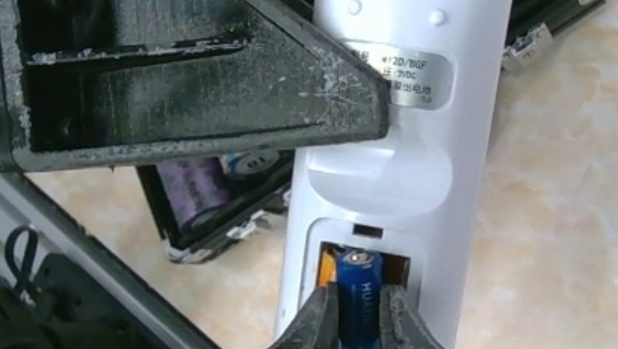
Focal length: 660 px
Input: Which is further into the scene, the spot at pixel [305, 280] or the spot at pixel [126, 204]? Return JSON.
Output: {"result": "spot at pixel [126, 204]"}
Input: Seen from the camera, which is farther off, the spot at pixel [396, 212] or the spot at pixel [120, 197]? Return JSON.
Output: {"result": "spot at pixel [120, 197]"}
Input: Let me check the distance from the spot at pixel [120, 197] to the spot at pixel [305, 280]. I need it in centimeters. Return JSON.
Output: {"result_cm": 35.6}
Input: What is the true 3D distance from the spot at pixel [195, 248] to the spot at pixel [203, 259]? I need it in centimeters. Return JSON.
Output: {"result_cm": 1.3}
